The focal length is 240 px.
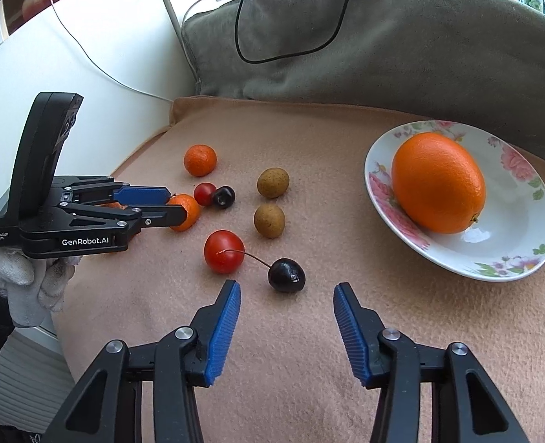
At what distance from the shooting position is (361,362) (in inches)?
2.54

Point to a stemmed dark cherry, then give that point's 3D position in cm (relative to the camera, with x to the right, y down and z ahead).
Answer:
(287, 275), at (0.9, 3.3, 14.8)

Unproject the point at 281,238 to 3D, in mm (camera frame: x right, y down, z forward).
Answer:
(7, 13, 193)

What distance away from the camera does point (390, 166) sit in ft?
0.608

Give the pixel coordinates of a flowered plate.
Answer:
(518, 253)

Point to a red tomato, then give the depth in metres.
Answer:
[224, 251], 0.167 metres

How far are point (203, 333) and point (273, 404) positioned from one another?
3.06 inches

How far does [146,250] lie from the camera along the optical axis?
0.743 ft

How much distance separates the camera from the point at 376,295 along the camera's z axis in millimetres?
140

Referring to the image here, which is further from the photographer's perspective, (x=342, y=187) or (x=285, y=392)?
(x=342, y=187)

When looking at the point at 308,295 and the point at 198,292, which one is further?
the point at 198,292

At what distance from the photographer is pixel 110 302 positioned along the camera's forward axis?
19.2 centimetres

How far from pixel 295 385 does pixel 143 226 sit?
6.10 inches

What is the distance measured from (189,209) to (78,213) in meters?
0.108

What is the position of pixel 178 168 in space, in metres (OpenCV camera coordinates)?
(-0.133, -0.075, 0.317)

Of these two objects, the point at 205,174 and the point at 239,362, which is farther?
the point at 205,174

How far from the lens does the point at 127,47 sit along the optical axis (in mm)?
298

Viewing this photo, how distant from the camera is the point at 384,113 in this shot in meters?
0.249

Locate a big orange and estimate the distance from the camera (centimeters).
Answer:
(438, 182), 11.9 centimeters

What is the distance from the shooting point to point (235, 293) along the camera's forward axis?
0.346ft

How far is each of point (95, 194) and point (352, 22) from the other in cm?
31.8
